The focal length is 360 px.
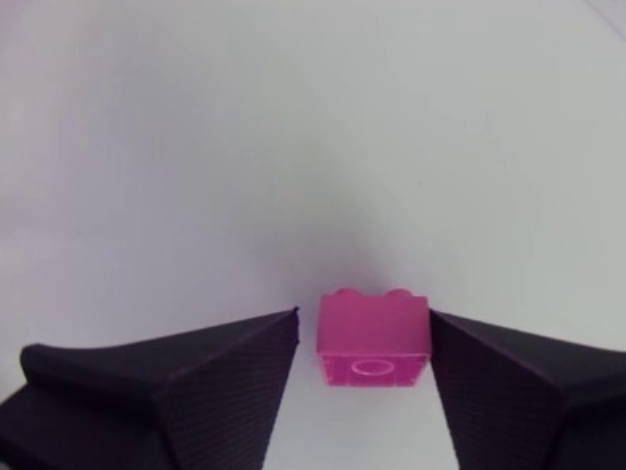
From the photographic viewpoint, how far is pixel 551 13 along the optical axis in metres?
0.136

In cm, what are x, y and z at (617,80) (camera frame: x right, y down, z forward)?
(15.6, -8.2, 12.7)

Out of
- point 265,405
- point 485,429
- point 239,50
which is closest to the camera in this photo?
point 485,429

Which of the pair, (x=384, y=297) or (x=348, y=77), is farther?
(x=348, y=77)

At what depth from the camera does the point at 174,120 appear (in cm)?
15.1

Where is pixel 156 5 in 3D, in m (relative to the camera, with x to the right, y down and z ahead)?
(-0.096, -0.130, 0.166)

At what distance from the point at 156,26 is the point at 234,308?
0.155 metres

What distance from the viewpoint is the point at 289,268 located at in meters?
0.135

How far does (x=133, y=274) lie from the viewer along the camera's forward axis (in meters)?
0.143

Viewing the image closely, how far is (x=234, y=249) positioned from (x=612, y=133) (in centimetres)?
18.0

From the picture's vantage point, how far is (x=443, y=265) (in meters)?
0.127

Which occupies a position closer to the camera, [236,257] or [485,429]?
[485,429]

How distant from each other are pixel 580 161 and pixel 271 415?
15.6cm

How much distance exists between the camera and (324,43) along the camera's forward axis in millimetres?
147

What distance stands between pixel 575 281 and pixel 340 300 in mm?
100

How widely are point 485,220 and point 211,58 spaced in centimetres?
14.2

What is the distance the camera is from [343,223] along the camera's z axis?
13.4 cm

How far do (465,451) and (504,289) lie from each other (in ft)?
0.238

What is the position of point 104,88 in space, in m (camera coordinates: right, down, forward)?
(-0.116, -0.076, 0.161)

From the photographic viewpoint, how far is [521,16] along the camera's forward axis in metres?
0.138

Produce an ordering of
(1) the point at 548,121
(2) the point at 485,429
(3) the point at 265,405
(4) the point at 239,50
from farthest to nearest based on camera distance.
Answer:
(4) the point at 239,50, (1) the point at 548,121, (3) the point at 265,405, (2) the point at 485,429

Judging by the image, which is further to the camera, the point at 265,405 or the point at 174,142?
the point at 174,142

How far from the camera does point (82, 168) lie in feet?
0.510
